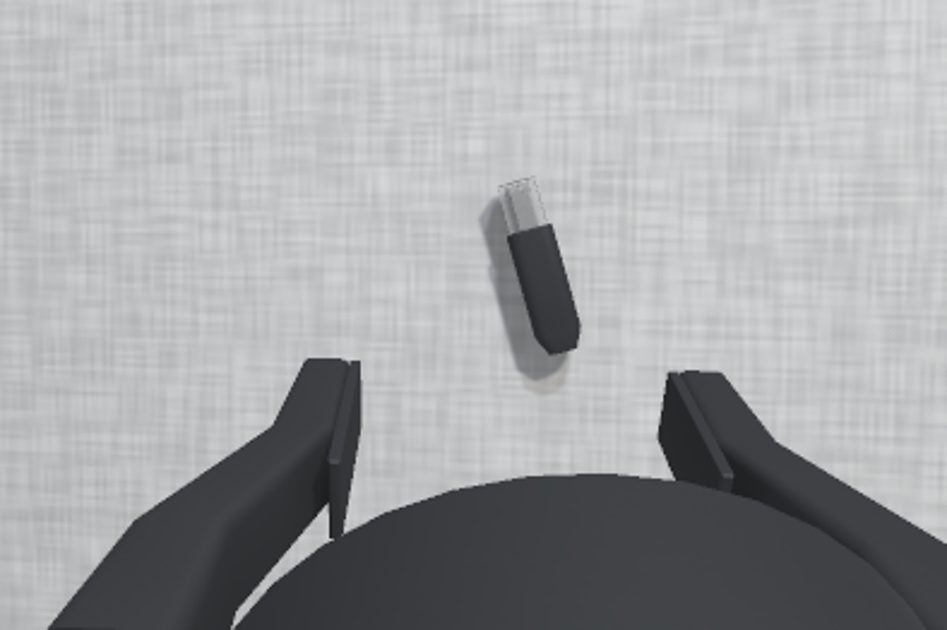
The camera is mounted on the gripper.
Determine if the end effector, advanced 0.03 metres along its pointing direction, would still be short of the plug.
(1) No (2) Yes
2
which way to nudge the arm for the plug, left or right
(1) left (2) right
2
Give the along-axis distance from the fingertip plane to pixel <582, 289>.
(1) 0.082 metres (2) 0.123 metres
1
